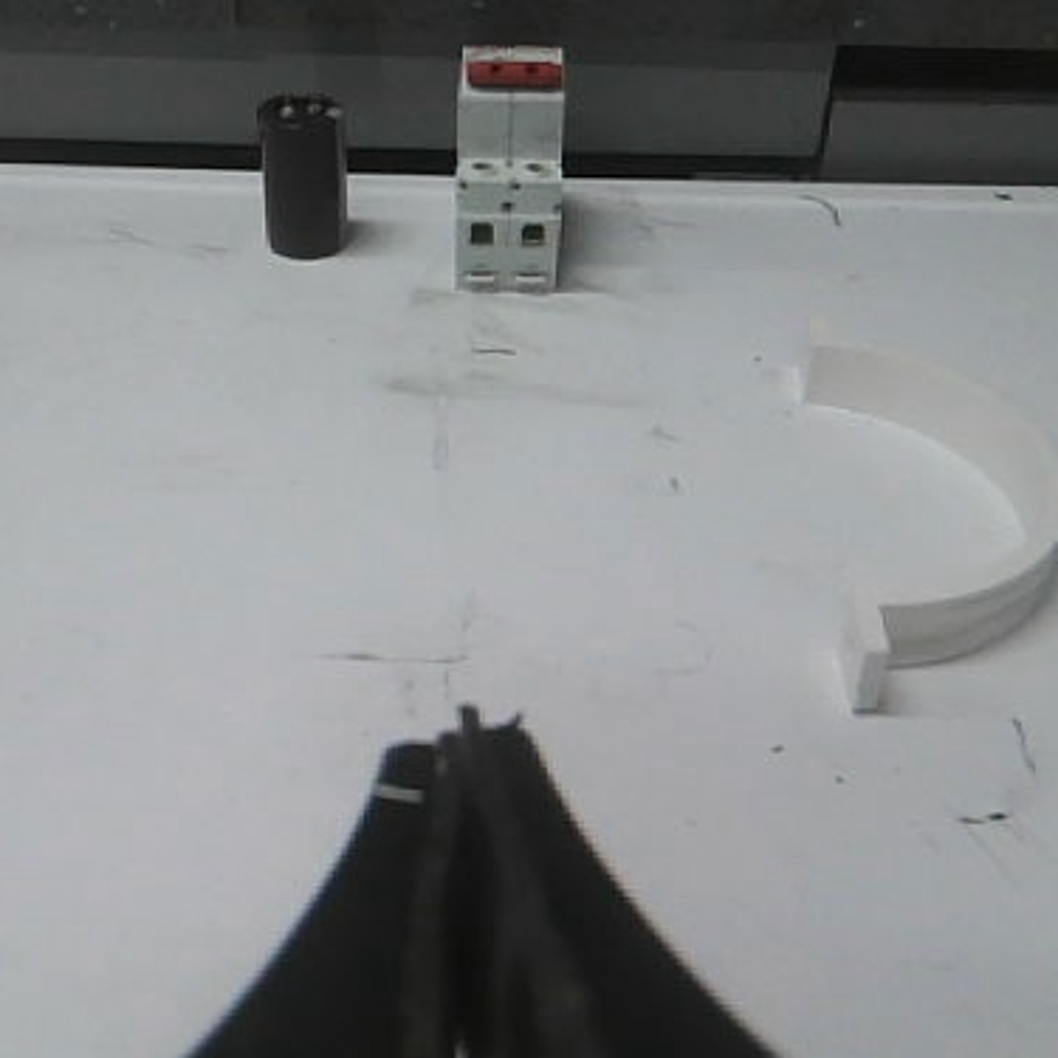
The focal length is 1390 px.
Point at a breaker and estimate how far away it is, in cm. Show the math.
Location: (509, 114)
Opposite edges: (459, 167), (561, 169)
Apparent size = √((561 - 459)² + (169 - 167)²) = 102 px
Real size ≈ 3.5 cm
Distance from the camera = focal length × real size / apparent size = 1390 × 3.5 / 102 = 47.7 cm
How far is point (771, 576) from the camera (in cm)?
36.7
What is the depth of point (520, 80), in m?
0.465
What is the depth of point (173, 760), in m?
0.317
